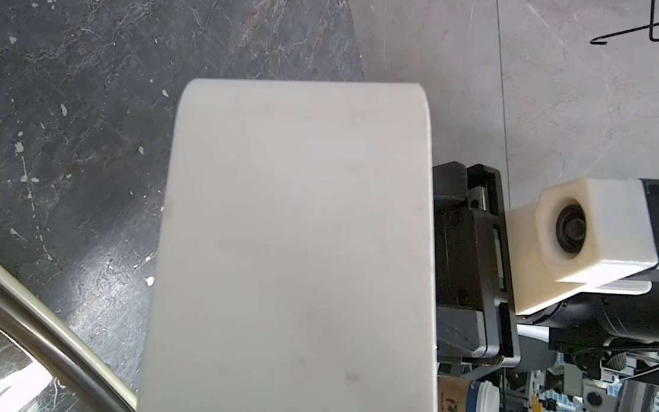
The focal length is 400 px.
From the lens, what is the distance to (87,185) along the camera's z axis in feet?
0.834

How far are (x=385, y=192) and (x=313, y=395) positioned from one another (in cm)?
4.0

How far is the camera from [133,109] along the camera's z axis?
28.5 centimetres

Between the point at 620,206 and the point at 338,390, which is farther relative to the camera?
the point at 620,206

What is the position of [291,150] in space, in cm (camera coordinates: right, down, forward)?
(-0.9, -1.1, 8.6)

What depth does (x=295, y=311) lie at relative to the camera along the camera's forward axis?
76 mm

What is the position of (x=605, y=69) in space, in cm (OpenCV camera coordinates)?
(35.6, -16.7, 58.6)

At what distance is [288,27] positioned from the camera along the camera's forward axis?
1.517 ft

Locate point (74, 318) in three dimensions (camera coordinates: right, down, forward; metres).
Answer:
(-0.174, 0.071, 0.248)

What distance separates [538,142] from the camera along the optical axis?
26.50 inches

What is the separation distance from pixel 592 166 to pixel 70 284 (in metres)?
0.704

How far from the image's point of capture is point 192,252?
0.076 meters

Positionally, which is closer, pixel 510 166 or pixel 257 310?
pixel 257 310

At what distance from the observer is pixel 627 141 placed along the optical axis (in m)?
0.625

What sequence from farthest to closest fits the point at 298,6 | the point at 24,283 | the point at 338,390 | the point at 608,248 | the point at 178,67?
the point at 298,6
the point at 178,67
the point at 24,283
the point at 608,248
the point at 338,390

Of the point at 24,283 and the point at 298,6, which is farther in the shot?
the point at 298,6

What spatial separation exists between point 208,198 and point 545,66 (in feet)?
2.123

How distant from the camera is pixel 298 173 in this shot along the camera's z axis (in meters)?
0.084

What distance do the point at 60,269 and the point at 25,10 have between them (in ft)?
0.497

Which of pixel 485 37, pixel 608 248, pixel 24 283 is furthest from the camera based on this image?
pixel 485 37

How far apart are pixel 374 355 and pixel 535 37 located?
0.634 metres

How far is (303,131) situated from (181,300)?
0.042m

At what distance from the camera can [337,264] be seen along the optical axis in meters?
0.080
